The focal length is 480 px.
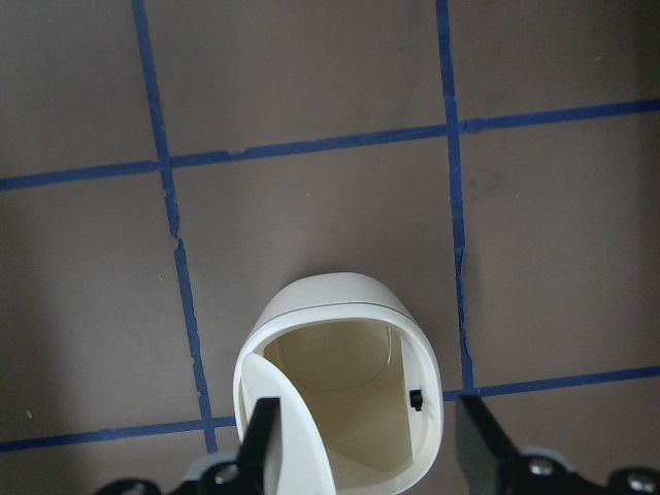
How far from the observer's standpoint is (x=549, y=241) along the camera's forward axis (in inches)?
16.42

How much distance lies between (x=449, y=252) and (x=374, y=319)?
150 mm

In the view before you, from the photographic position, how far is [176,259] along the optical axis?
413mm

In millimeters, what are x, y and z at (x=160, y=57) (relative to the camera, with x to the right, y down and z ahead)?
(-141, -150, 382)

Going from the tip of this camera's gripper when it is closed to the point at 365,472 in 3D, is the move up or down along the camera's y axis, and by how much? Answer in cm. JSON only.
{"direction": "down", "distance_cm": 11.0}

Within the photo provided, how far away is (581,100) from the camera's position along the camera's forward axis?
0.396m

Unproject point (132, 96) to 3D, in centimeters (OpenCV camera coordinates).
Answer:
(-16.6, -12.0, 38.7)

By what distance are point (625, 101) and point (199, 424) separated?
1.540 ft

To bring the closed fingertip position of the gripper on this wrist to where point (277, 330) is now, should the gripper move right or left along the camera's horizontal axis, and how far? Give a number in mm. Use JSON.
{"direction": "left", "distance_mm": 48}

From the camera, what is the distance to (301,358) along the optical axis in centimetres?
41.9

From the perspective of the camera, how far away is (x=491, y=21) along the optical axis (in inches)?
15.08

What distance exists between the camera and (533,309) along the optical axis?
0.428 meters

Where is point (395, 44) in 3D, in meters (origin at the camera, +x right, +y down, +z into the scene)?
(0.048, -0.161, 0.385)

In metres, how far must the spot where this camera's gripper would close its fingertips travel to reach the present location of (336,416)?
0.260

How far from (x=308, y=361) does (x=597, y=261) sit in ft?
0.886

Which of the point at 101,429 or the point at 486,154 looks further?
the point at 101,429

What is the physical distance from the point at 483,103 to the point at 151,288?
32.5cm

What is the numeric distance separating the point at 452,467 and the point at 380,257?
0.711 feet

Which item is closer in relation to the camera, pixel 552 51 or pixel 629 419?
pixel 552 51

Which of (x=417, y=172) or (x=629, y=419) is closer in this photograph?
(x=417, y=172)

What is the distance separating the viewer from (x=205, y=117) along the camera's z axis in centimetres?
39.2

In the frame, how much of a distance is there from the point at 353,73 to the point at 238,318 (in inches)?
9.10

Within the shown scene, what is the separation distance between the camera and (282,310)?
1.057ft

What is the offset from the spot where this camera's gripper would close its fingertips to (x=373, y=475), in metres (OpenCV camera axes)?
(0.017, 0.109, 0.187)

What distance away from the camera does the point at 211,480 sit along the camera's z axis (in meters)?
0.106
